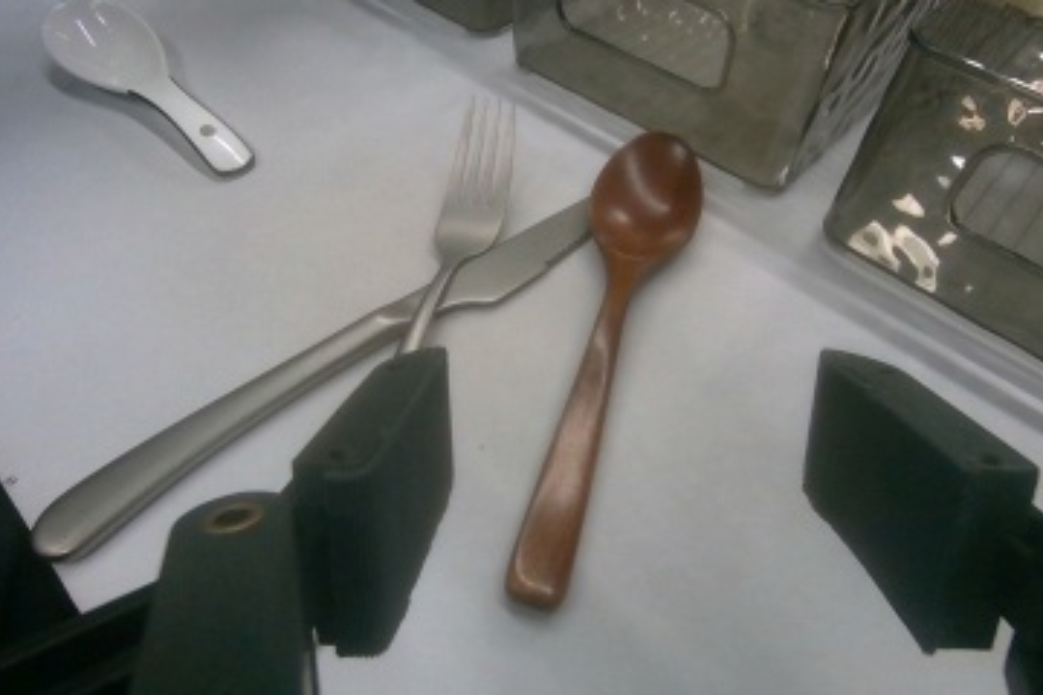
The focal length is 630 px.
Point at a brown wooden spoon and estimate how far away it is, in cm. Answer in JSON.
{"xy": [647, 183], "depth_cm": 22.8}
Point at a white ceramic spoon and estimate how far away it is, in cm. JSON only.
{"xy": [102, 44], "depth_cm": 28.0}
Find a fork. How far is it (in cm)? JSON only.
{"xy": [476, 189], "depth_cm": 24.4}
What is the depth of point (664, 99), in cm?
25.9
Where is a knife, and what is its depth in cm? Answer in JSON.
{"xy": [114, 493], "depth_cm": 16.6}
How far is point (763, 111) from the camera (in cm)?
23.1
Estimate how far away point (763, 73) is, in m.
0.223
